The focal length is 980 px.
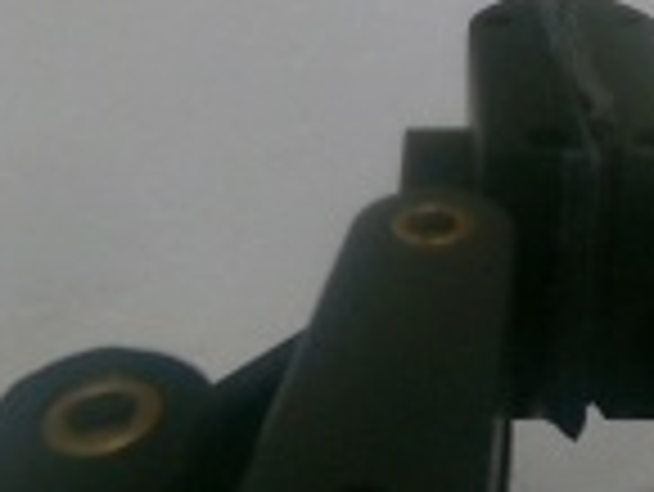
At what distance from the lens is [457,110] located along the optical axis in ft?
0.616

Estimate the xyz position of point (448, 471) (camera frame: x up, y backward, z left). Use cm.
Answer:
(-1.3, -5.7, -0.7)

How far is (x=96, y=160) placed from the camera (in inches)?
7.40

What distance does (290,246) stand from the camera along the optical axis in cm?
18.4

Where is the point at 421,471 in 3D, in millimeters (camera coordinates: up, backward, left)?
(-13, -57, -6)

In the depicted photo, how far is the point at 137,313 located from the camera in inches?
7.18

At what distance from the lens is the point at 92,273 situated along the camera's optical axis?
0.184m

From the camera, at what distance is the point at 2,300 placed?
7.23 inches

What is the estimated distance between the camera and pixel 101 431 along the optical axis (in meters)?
0.066

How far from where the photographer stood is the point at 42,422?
0.067 m

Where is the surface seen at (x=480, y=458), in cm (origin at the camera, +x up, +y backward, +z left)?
(-1.2, -5.8, -0.9)

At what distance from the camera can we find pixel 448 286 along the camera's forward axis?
7.3cm
